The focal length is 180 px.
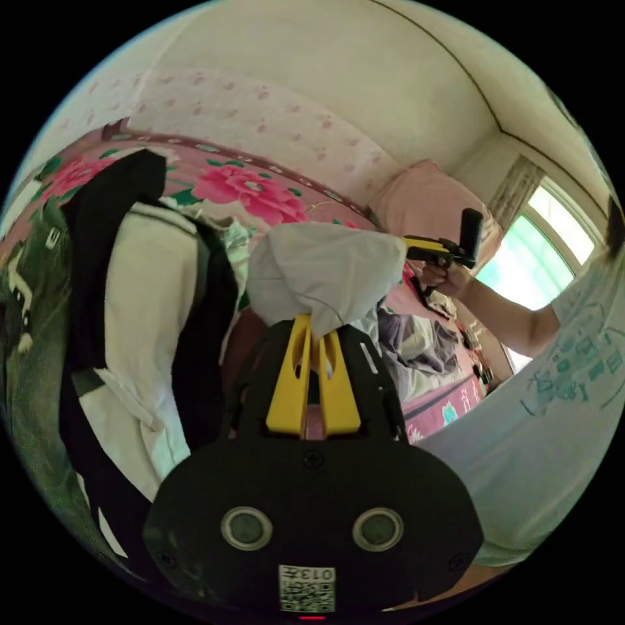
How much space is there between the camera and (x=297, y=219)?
2.688 feet

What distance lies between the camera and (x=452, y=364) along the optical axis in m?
0.685

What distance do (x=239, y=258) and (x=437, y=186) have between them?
6.293ft

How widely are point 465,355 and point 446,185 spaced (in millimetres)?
1540

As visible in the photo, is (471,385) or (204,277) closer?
(204,277)

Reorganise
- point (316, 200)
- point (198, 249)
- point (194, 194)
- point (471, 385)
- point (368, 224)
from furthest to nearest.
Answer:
1. point (368, 224)
2. point (316, 200)
3. point (471, 385)
4. point (194, 194)
5. point (198, 249)

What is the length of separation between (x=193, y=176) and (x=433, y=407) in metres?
1.443

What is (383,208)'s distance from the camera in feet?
5.437

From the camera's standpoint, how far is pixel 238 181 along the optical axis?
2.510ft

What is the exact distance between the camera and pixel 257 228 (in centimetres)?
60.0

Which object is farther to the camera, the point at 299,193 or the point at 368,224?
the point at 368,224

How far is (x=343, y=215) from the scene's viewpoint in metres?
1.263

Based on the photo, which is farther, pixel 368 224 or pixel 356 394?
pixel 368 224

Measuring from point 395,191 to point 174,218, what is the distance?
2014mm

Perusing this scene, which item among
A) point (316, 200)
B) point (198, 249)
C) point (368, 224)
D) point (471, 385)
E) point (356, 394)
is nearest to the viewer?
point (356, 394)

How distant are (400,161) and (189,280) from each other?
222.6 cm

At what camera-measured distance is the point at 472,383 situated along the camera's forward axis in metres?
0.922

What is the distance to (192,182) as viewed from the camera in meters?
0.566

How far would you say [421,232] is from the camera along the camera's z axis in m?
1.400

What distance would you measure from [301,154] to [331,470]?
198.8 centimetres

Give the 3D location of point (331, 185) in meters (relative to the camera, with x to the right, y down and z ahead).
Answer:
(0.150, -1.350, 1.601)

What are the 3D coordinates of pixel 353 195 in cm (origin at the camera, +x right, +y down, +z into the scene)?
(40.9, -132.8, 172.4)

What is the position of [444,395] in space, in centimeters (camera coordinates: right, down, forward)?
(55.7, 34.0, 63.9)
